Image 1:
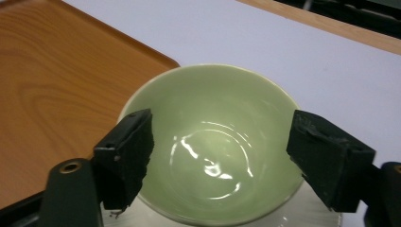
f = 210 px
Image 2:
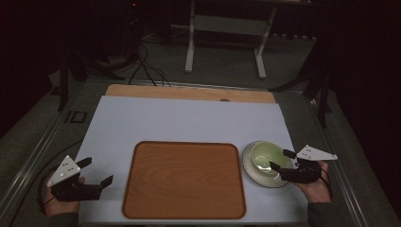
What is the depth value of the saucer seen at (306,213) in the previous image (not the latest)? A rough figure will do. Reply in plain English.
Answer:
The saucer seen at (306,213) in the previous image (not the latest) lies at roughly 162 millimeters from the camera.
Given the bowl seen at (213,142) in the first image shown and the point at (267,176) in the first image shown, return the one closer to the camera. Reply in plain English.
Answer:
For the bowl seen at (213,142) in the first image shown versus the point at (267,176) in the first image shown, closer to the camera is the point at (267,176) in the first image shown.
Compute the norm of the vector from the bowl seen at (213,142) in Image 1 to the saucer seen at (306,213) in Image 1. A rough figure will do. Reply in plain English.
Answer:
The saucer seen at (306,213) in Image 1 lies at a distance from the bowl seen at (213,142) in Image 1 of about 94 millimeters.
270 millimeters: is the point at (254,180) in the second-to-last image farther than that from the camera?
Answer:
no
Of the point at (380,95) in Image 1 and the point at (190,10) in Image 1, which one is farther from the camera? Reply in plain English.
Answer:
Comparing the point at (190,10) in Image 1 with the point at (380,95) in Image 1, the object at greater depth is the point at (190,10) in Image 1.
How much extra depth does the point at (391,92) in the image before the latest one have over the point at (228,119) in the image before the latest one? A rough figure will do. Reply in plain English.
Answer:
The distance from the camera to the point at (391,92) in the image before the latest one exceeds that to the point at (228,119) in the image before the latest one by 62 millimeters.
